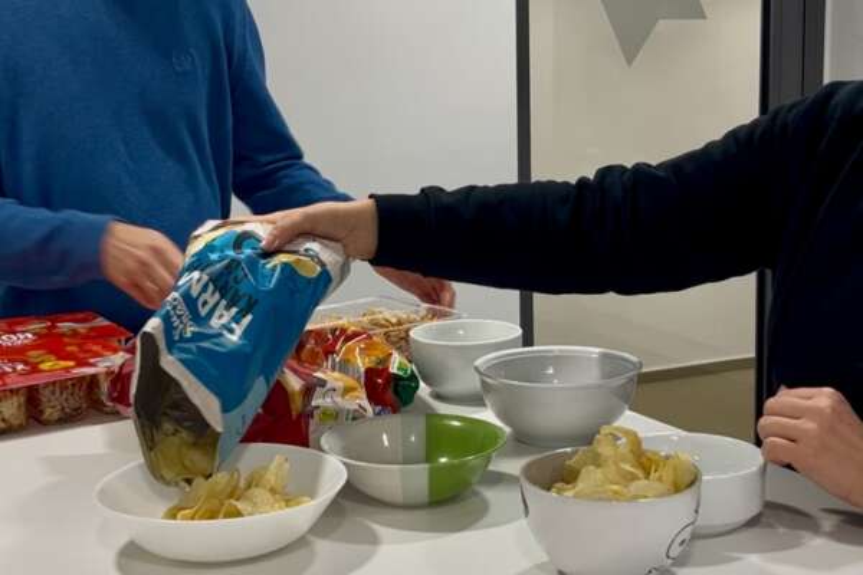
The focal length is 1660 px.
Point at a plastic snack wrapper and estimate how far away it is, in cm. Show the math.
Location: (222, 342)
Edge pixels: (150, 469), (299, 239)
Span in pixels = sqrt((299 - 150)^2 + (469 - 239)^2) = 274 px
Real span: about 25.9 cm
Depth = focal length * real span / span in pixels = 1660 * 25.9 / 274 = 156.9 cm
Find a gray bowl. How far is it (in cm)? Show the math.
Location: (558, 391)
Edge pixels: (482, 393), (635, 390)
Span in pixels = sqrt((635 - 482)^2 + (393 - 390)^2) = 153 px
Real span: about 16.3 cm
Depth = focal length * real span / span in pixels = 1660 * 16.3 / 153 = 176.8 cm
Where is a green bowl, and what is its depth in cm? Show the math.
Location: (414, 454)
Edge pixels: (324, 450), (502, 446)
Span in pixels = sqrt((502 - 324)^2 + (450 - 446)^2) = 178 px
Real span: about 18.5 cm
Depth = focal length * real span / span in pixels = 1660 * 18.5 / 178 = 172.5 cm
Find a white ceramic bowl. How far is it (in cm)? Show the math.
Location: (220, 536)
Edge pixels: (108, 519), (338, 490)
Span in pixels = sqrt((338 - 108)^2 + (519 - 490)^2) = 232 px
Real span: about 21.2 cm
Depth = focal length * real span / span in pixels = 1660 * 21.2 / 232 = 151.7 cm
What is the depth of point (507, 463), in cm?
174.3
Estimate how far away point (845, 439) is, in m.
1.55
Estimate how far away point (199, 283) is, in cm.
159.0
